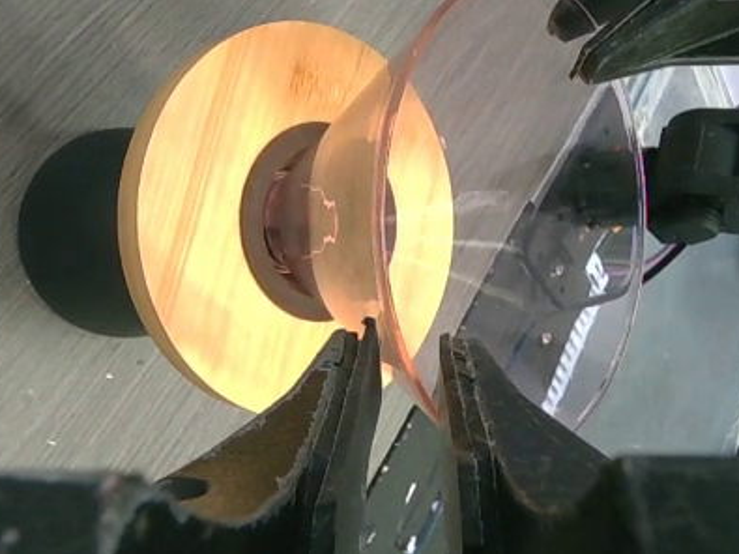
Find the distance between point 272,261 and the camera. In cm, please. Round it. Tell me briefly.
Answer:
The distance from the camera to point 272,261 is 21 centimeters.
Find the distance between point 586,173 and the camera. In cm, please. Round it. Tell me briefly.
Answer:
The distance from the camera to point 586,173 is 22 centimeters.
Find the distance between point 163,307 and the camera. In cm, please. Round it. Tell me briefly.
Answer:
The distance from the camera to point 163,307 is 19 centimeters.
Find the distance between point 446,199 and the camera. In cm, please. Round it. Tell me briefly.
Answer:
The distance from the camera to point 446,199 is 24 centimeters.
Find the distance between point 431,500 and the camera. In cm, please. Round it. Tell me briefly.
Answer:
The distance from the camera to point 431,500 is 48 centimeters.
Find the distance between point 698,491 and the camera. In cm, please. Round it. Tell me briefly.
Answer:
The distance from the camera to point 698,491 is 3 centimeters.
